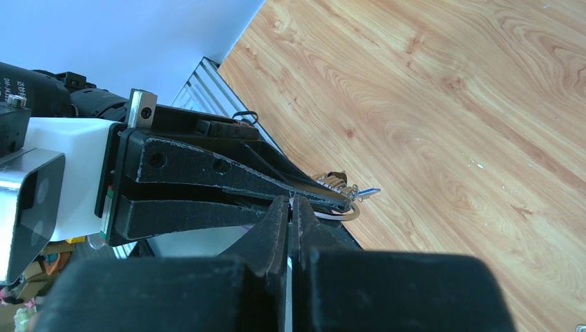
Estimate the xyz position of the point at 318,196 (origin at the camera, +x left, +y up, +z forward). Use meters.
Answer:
(-0.018, -0.019, 0.182)

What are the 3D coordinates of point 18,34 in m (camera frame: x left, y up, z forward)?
(0.435, 0.207, 0.472)

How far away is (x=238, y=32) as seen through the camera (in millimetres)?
711

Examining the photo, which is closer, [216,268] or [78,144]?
[216,268]

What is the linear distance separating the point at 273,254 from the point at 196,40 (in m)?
0.69

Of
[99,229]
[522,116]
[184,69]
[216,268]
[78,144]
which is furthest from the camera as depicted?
[184,69]

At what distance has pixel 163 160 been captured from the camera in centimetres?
13.9

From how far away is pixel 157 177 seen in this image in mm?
139

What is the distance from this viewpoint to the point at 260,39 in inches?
24.66

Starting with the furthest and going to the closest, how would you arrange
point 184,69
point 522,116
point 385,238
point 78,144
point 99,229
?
point 184,69 → point 385,238 → point 522,116 → point 99,229 → point 78,144

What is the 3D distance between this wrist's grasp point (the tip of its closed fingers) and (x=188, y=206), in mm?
47

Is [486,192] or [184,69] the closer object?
[486,192]

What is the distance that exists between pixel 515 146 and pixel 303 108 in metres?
0.33

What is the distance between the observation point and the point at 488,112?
1.330ft

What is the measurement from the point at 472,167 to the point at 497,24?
20.1 cm

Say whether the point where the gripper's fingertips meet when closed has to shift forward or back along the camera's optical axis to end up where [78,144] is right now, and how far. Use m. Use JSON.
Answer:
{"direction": "back", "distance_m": 0.021}

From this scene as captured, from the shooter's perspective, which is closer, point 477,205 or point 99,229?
point 99,229

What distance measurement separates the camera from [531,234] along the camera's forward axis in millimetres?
373

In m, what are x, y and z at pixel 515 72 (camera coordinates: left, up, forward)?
(-0.302, 0.122, 0.393)

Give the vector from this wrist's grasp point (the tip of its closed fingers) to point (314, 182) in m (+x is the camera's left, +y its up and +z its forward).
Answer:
(-0.022, 0.006, 0.053)

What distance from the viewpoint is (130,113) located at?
14.5 centimetres

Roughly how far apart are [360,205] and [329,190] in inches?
12.19

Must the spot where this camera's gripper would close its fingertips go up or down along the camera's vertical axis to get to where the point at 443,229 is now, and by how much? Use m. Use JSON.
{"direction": "down", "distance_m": 0.077}

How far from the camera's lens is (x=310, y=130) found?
549 millimetres

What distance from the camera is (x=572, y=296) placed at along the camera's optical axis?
350 mm

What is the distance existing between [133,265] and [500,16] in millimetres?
529

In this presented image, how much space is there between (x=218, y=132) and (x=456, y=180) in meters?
0.37
